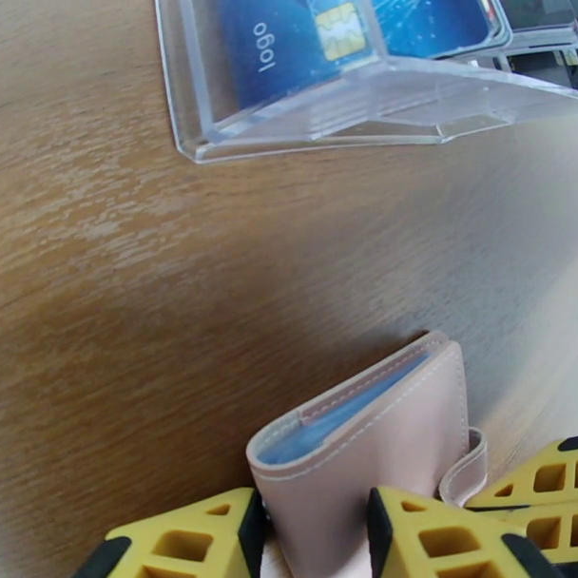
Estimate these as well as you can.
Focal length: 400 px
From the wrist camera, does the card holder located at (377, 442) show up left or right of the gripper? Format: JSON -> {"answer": "right"}
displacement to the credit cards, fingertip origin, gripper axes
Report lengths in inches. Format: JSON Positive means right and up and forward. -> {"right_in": 0.0, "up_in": 3.9, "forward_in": 0.5}
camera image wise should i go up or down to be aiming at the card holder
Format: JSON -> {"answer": "up"}
